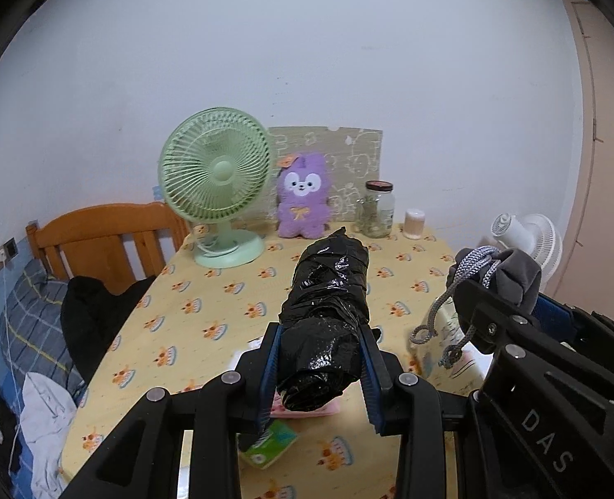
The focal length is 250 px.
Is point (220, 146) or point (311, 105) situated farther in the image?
point (311, 105)

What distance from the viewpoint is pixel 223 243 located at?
56.3 cm

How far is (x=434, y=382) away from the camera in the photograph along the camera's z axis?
0.229 meters

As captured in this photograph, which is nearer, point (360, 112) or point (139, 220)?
point (360, 112)

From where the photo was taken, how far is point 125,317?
0.663 meters

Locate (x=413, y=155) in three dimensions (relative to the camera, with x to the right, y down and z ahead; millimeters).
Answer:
(310, -281, 667)

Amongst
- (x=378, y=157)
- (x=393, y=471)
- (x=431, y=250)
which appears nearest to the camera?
(x=393, y=471)

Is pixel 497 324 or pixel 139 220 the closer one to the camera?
pixel 497 324

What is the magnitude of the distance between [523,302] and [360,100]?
26.29 inches

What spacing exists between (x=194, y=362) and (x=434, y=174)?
77.4cm

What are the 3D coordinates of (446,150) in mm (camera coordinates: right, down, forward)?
(424, -312, 656)

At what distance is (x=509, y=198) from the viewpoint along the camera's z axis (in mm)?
720

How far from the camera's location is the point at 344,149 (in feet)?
2.169

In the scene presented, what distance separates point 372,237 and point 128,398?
0.629 meters

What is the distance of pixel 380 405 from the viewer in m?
0.065

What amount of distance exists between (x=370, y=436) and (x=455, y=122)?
81.6 cm

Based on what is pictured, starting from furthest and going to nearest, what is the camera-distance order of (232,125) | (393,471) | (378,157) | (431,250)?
(378,157) > (431,250) > (232,125) > (393,471)

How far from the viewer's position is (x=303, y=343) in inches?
3.67

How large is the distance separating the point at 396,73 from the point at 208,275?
2.333 feet

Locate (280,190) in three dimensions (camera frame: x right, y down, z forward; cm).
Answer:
(-6.9, -15.3, 64.3)

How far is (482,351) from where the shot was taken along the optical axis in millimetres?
106

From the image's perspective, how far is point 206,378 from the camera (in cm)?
27.7

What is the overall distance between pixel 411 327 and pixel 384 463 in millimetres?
218
